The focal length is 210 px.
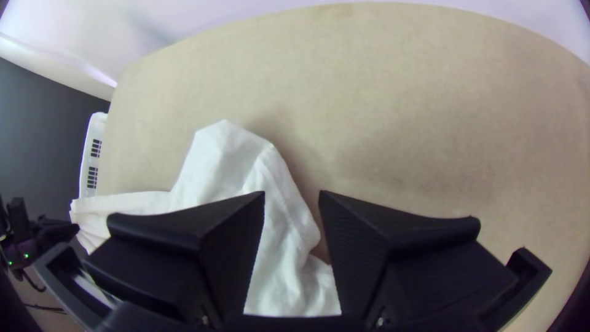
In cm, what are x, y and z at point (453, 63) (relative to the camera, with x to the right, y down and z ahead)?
(12.0, -5.9, 11.9)

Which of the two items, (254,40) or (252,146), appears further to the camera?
(254,40)

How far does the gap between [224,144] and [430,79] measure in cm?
15.2

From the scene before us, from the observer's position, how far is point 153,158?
241 mm

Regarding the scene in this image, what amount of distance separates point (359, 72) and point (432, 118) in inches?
2.54

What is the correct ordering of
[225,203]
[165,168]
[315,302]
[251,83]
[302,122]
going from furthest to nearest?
[165,168], [251,83], [302,122], [315,302], [225,203]

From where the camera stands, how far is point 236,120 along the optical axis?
188 mm

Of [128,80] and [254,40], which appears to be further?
[128,80]

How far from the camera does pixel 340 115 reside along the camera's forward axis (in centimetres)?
15.0

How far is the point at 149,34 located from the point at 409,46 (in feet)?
1.793

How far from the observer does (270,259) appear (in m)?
0.123

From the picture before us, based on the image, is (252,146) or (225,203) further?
(252,146)

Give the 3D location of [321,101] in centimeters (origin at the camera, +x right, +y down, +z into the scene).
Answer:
(1.9, -3.0, 15.8)

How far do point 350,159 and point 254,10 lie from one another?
30.0 centimetres

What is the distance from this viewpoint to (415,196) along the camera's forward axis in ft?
0.385

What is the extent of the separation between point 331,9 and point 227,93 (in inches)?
5.22

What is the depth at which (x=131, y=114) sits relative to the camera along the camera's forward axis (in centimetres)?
30.9

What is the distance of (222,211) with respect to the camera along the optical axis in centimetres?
6.4

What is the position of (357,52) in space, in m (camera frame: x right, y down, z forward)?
(0.050, -0.070, 0.153)

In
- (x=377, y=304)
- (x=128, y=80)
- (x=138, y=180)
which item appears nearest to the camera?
(x=377, y=304)

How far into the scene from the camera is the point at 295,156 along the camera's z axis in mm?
158

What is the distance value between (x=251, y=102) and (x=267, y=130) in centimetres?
3.4

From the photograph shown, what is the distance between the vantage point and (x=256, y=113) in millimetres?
180
